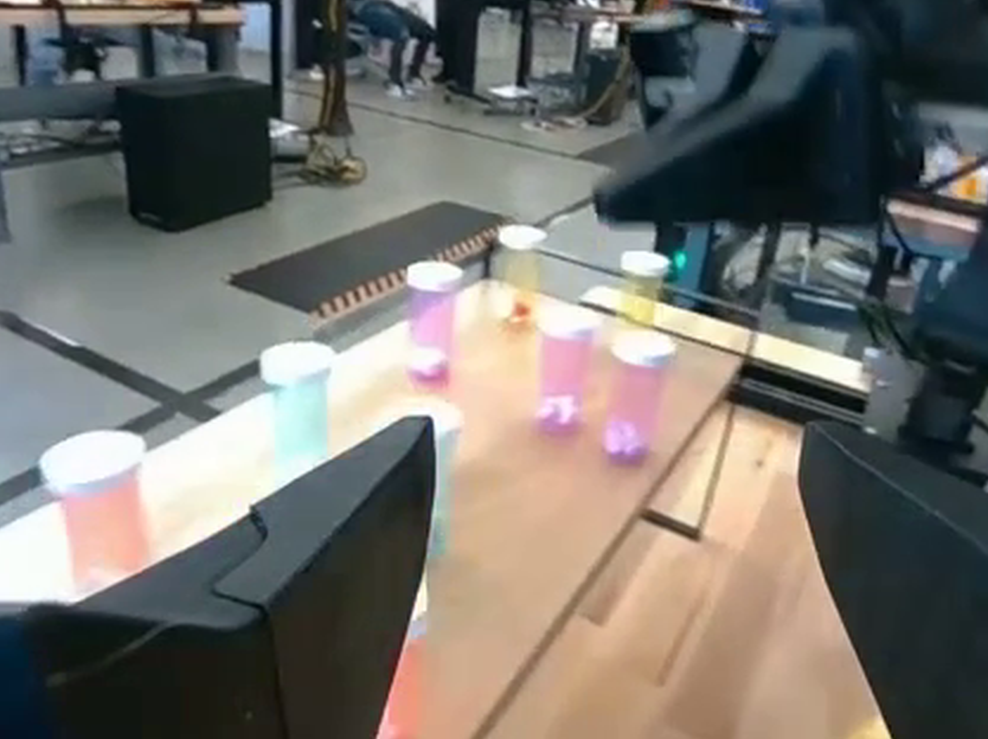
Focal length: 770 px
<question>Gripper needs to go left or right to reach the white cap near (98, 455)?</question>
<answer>left</answer>
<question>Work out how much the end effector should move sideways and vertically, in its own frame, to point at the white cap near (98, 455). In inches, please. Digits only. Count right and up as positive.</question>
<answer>(-6.1, -2.5)</answer>
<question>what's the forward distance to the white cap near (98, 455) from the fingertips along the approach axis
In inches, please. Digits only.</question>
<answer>4.4</answer>
